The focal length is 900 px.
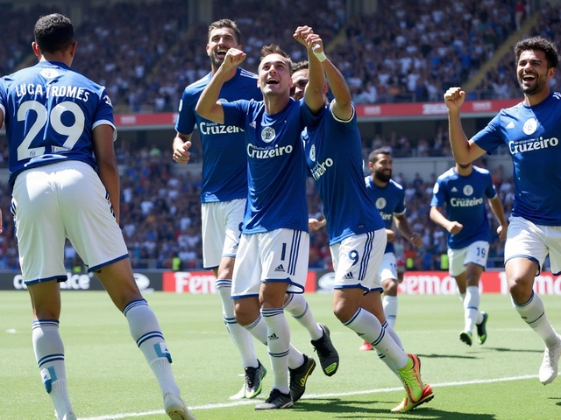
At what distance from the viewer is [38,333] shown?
212 inches

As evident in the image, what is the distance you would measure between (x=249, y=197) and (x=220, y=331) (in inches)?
302

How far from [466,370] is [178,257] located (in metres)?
24.9

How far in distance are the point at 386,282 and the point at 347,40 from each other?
2952cm

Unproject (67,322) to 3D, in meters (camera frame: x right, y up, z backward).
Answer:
(-3.88, -2.05, -16.33)

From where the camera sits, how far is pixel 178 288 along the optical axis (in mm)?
29906

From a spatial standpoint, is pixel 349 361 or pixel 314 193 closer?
pixel 349 361

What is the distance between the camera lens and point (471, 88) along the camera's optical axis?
119ft

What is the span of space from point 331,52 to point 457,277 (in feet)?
91.3

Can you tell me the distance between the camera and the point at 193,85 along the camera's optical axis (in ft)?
25.1

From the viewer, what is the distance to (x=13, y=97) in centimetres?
536

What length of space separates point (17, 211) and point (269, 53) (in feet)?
7.73

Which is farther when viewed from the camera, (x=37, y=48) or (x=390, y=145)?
(x=390, y=145)

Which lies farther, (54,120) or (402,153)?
(402,153)

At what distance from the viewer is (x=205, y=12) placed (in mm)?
44125

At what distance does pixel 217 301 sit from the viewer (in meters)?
23.9

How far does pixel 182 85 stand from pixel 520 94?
14745 millimetres

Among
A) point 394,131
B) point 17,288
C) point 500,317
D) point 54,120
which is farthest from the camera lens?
point 394,131

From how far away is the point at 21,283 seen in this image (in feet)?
105

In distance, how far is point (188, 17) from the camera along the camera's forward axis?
44.5 m

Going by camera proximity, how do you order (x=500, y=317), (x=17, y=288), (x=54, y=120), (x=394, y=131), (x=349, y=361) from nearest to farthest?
(x=54, y=120) < (x=349, y=361) < (x=500, y=317) < (x=17, y=288) < (x=394, y=131)

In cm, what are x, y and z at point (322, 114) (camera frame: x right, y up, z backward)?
(30, 69, -641)

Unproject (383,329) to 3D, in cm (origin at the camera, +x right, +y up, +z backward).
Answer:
(74, -86, -641)
